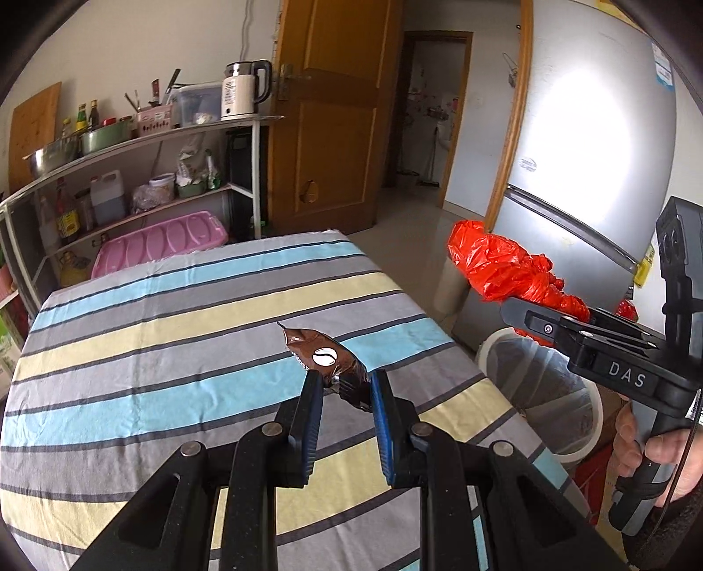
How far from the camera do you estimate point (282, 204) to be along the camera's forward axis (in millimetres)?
1197

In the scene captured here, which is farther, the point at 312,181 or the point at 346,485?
the point at 312,181

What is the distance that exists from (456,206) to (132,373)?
2700 mm

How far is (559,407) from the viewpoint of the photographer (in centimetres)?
33.5

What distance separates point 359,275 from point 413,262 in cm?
117.6

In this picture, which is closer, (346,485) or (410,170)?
(346,485)

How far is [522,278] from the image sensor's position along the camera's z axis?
14.0 centimetres

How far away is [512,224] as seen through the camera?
0.652 m

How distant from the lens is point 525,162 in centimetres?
55.0

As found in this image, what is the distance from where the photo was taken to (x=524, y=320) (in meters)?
0.133

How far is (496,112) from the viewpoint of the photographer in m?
1.595

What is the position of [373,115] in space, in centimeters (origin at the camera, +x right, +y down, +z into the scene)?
(13.9, -107.2, 122.6)

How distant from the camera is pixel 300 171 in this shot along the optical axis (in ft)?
3.803

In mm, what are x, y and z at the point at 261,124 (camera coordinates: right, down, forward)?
(-356, -752, 880)

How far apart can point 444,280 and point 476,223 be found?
0.961 meters

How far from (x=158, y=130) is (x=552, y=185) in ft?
4.277

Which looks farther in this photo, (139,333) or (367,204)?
(367,204)

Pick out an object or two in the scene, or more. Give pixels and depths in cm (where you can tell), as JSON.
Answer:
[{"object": "shelves", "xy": [132, 175]}, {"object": "striped tabletop", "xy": [176, 342], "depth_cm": 23.8}, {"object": "brown wrapper", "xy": [323, 357], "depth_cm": 13.1}]
